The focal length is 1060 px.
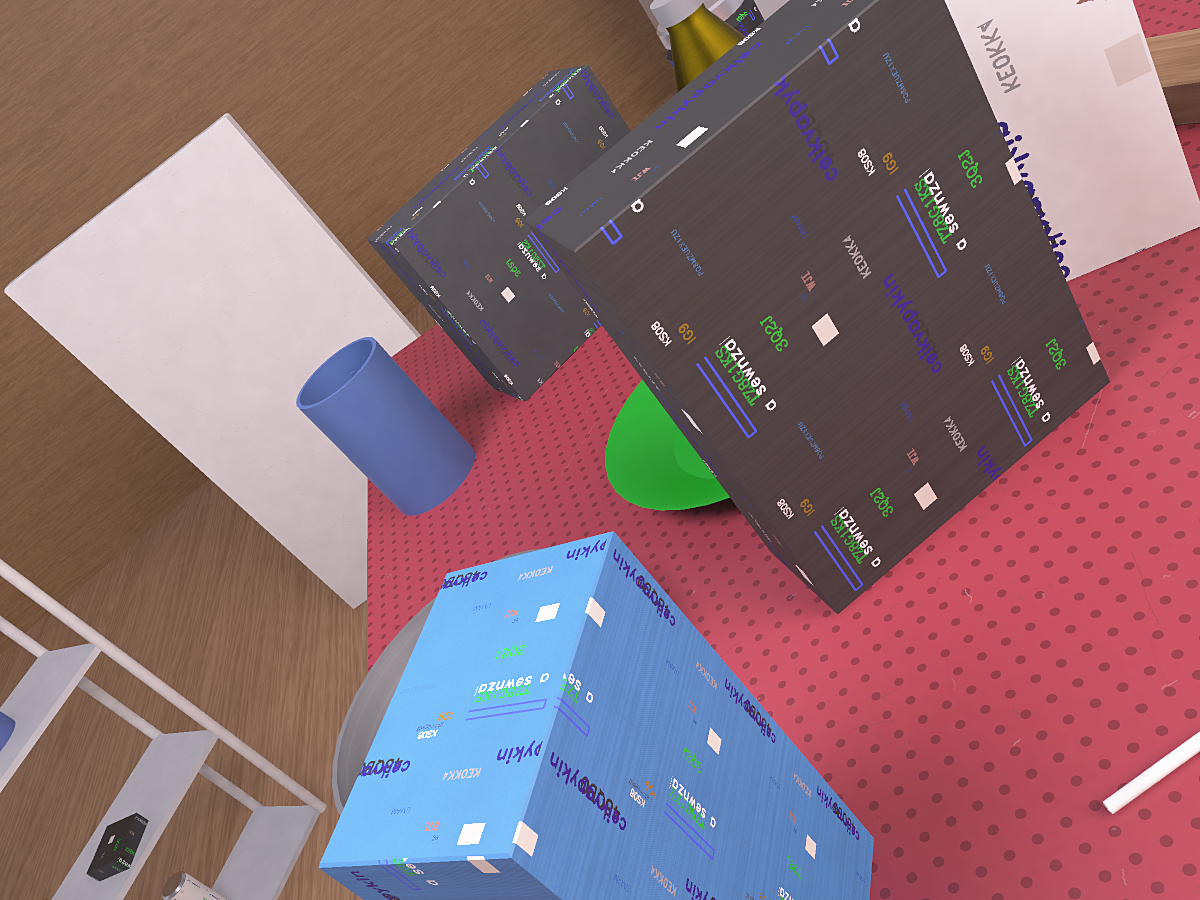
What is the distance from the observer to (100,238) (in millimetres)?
1986

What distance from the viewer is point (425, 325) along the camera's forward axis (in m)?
3.587

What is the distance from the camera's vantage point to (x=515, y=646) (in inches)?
10.99

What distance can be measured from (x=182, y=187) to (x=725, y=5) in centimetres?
151.9

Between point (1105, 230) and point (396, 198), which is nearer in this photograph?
point (1105, 230)

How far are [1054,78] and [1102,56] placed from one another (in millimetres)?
20

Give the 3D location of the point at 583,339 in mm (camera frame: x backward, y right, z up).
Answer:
(-790, -12, 82)

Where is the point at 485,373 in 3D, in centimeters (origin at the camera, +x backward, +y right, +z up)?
(-80.2, -8.6, 5.8)

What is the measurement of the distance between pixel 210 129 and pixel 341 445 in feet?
4.746

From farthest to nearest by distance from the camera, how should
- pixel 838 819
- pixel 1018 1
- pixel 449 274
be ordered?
pixel 449 274, pixel 1018 1, pixel 838 819

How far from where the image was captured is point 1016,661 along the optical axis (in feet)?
1.297

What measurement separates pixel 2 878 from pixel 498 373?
98.14 inches

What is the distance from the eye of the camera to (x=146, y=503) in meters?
3.690

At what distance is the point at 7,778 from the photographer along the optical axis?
1605 mm

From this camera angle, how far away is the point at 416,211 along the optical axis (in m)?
0.727

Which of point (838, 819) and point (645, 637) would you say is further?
point (838, 819)

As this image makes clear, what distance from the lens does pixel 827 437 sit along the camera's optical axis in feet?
1.389
